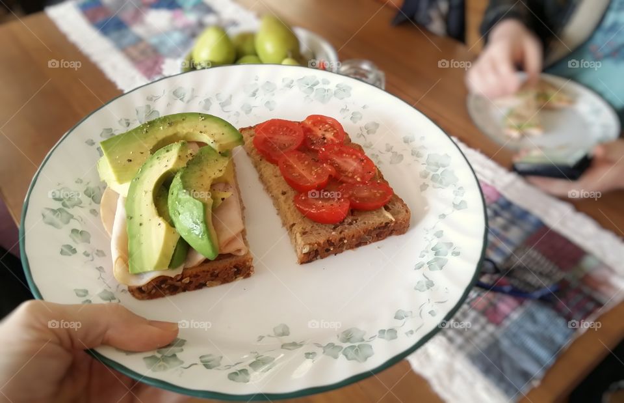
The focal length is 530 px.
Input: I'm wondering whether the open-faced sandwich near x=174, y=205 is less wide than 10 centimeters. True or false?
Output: True
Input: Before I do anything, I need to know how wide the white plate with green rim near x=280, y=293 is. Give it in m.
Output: Just about 0.266 meters.
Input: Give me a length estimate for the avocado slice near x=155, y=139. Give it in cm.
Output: 8.3 centimeters, roughly.
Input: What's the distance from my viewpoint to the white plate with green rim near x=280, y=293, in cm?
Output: Close to 30.6 centimeters.
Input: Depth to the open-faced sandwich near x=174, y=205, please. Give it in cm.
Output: Around 29.1 centimeters.
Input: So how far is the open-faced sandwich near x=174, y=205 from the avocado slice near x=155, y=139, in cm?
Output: approx 5.5 centimeters
